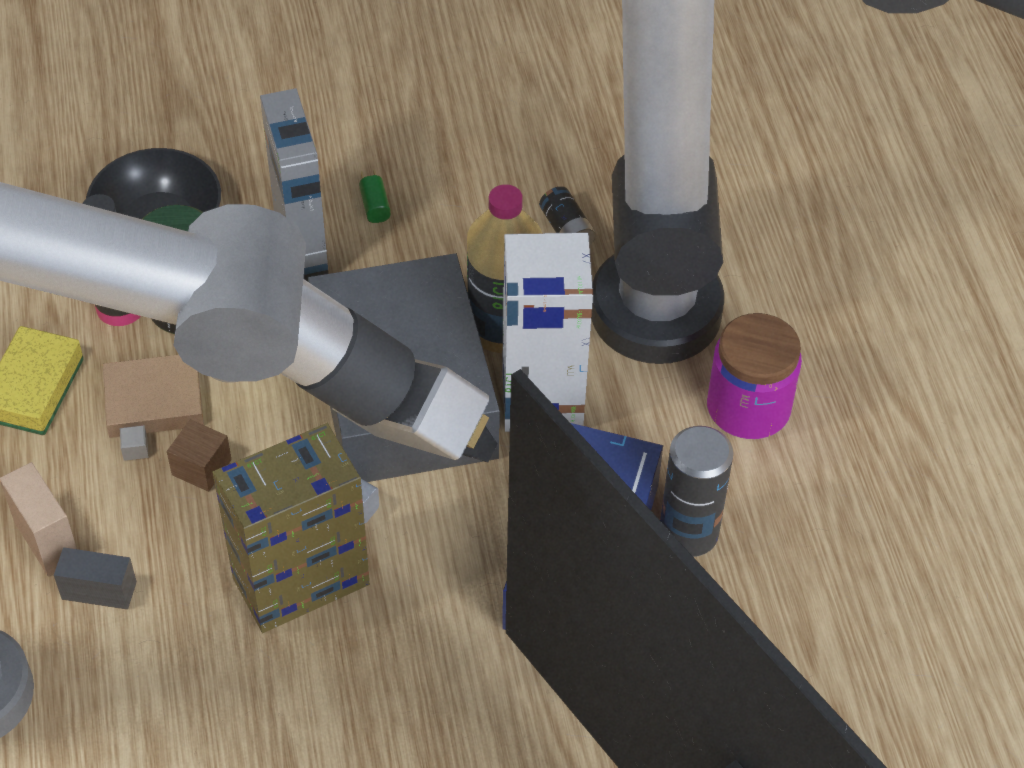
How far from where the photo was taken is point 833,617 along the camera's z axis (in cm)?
175.0

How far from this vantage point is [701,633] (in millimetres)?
1310

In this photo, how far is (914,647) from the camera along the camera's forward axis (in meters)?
1.734

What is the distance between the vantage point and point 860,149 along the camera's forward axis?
2075 millimetres

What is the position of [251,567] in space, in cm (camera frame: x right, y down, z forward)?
(-21.2, 14.9, 164.5)

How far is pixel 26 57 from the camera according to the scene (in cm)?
213.7

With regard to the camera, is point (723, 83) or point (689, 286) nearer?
point (689, 286)

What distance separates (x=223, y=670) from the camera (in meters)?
1.712

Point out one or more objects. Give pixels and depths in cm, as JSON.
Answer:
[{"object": "box", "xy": [295, 173], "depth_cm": 182.9}, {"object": "battery", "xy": [565, 213], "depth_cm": 197.5}]

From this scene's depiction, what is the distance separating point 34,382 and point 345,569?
35.8 centimetres

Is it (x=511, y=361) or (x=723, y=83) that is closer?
(x=511, y=361)

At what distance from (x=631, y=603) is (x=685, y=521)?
0.356 meters

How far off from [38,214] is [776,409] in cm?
82.0

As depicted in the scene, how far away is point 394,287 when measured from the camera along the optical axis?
6.107ft

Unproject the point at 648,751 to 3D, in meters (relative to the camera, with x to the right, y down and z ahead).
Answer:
(0.101, 0.273, 1.504)

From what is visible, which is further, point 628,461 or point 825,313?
point 825,313

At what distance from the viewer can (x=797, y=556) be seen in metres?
1.786

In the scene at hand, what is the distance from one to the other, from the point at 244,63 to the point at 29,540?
0.622 metres
